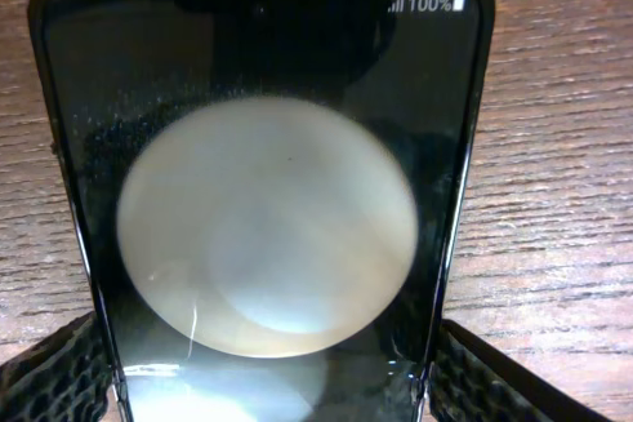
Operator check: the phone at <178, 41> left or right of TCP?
Left
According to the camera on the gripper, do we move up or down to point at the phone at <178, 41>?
Up
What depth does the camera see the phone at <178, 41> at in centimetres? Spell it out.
Seven centimetres
